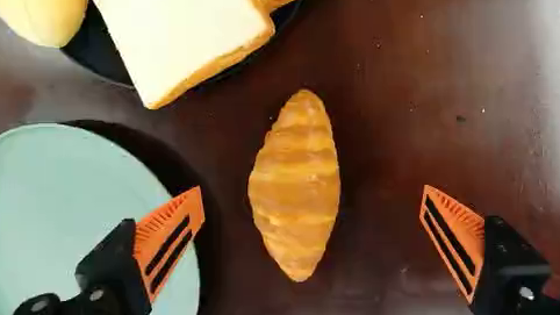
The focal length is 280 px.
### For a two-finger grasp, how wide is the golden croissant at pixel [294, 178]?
Maybe 0.064 m.

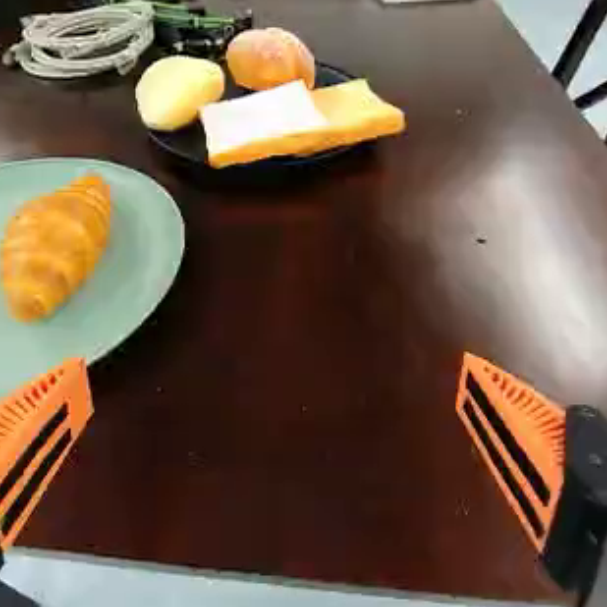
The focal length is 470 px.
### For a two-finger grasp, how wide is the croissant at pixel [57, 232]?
Maybe 0.066 m.

